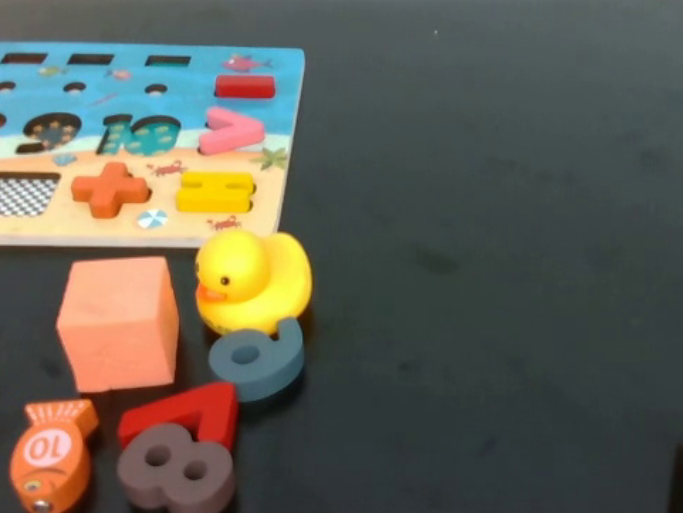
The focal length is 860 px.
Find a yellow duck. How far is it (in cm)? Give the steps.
Location: (253, 282)
Edge pixels: (199, 282), (311, 282)
Apparent size = 311 − 199 = 112 px
True size ≈ 4.5 cm
Distance from the camera = focal length × true size / apparent size = 860 × 4.5 / 112 = 34.6 cm
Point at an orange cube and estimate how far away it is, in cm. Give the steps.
Location: (118, 321)
Edge pixels: (113, 258), (122, 390)
Apparent size = √((122 − 113)² + (390 − 258)²) = 132 px
True size ≈ 5.1 cm
Distance from the camera = focal length × true size / apparent size = 860 × 5.1 / 132 = 33.2 cm
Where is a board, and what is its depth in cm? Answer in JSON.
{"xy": [281, 121], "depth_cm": 45.4}
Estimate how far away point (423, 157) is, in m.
0.442
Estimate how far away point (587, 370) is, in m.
0.351
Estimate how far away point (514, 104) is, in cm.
48.1
